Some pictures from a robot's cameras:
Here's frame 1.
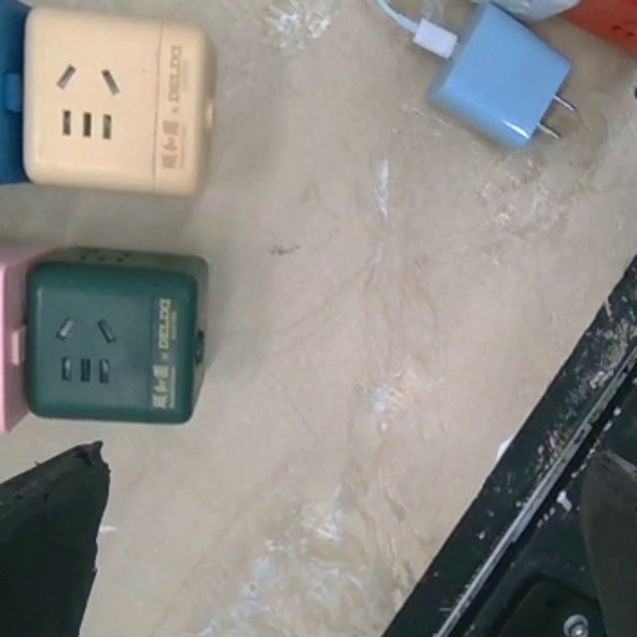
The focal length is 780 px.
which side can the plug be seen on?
left
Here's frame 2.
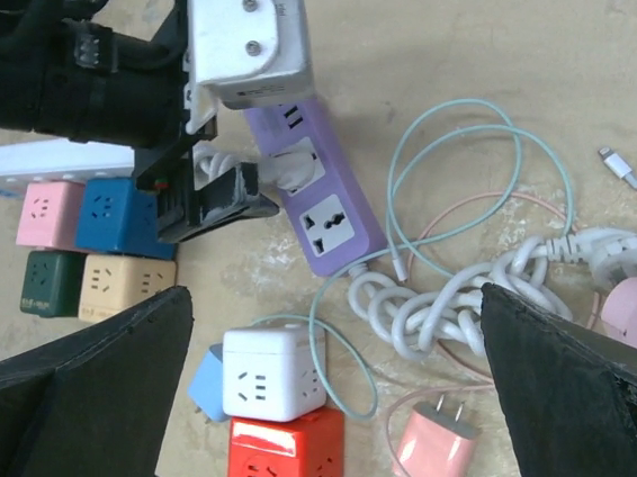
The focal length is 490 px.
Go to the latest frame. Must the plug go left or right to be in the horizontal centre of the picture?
left
